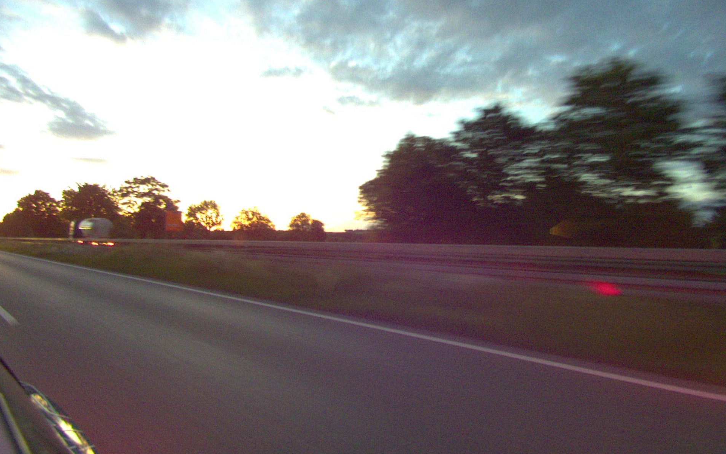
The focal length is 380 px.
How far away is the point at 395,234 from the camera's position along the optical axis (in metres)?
24.8

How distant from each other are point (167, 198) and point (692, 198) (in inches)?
2232

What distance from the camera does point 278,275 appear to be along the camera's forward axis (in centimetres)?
991

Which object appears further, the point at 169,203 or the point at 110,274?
the point at 169,203

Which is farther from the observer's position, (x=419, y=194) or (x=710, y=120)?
(x=419, y=194)

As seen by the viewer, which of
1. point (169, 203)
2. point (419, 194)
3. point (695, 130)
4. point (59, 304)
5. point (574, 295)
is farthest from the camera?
point (169, 203)

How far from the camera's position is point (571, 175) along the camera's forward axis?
18954mm

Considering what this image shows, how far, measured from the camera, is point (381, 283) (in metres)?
8.53

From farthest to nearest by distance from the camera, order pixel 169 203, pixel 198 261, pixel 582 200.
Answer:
1. pixel 169 203
2. pixel 582 200
3. pixel 198 261

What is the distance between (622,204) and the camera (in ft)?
56.4

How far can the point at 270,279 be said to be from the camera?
31.8 feet

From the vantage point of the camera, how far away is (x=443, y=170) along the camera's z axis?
2358cm

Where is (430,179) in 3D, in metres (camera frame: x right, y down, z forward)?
(4.29, -2.96, 24.29)

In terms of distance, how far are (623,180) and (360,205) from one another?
68.0 feet

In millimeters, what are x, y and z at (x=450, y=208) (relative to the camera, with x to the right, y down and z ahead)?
(5734, -1173, 24869)

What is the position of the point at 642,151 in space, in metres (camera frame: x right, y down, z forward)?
(11.21, -2.91, 15.36)

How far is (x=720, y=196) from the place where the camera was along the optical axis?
1550 centimetres

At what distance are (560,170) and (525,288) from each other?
46.1 feet

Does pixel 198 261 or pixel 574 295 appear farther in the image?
pixel 198 261

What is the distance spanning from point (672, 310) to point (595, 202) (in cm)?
1440

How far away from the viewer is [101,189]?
65.6 m

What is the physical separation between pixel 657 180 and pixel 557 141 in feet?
14.6

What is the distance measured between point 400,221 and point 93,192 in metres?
64.8
